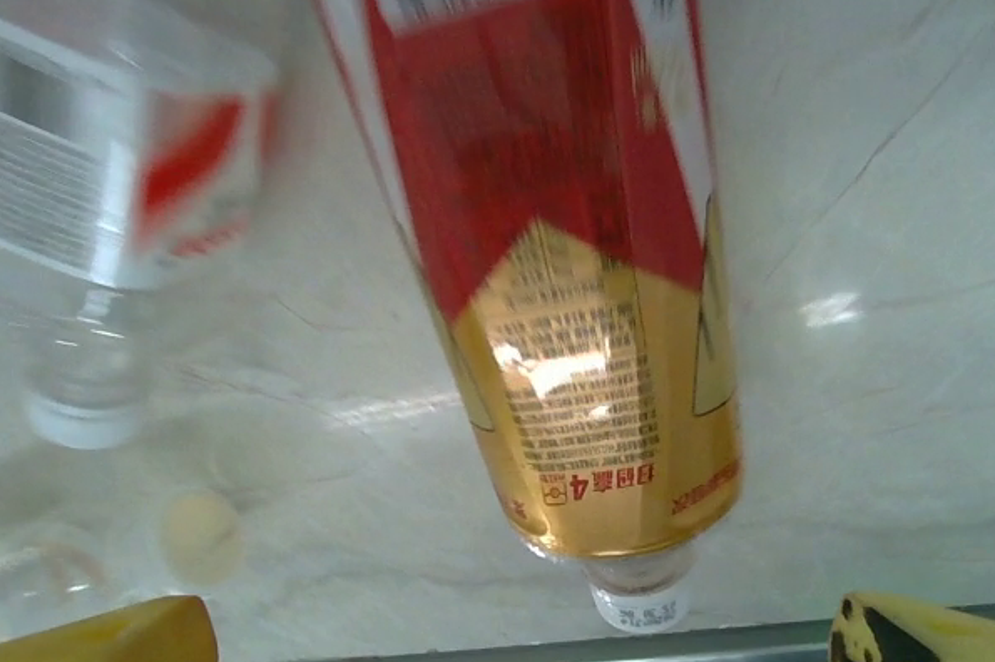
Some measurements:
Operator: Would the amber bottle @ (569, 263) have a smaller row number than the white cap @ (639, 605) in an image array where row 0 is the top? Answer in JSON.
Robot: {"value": "yes"}
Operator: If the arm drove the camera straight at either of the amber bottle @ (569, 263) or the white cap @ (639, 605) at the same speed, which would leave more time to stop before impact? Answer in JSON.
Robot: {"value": "the white cap"}
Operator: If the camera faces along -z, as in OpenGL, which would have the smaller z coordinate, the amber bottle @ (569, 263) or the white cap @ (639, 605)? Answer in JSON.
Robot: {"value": "the white cap"}
